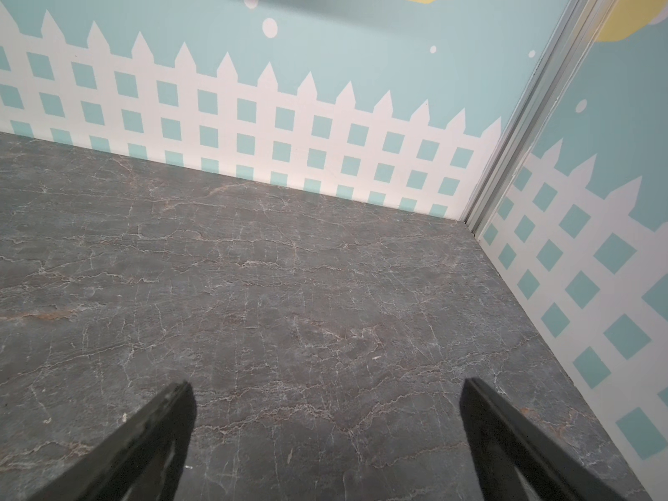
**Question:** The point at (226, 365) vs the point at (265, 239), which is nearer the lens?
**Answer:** the point at (226, 365)

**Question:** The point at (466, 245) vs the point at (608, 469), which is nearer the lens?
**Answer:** the point at (608, 469)

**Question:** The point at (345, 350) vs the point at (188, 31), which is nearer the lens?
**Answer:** the point at (345, 350)

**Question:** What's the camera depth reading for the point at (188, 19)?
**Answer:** 36.5 cm

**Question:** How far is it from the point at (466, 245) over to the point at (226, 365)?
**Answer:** 36.9 cm

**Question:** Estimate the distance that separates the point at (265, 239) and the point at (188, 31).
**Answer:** 29.6 cm

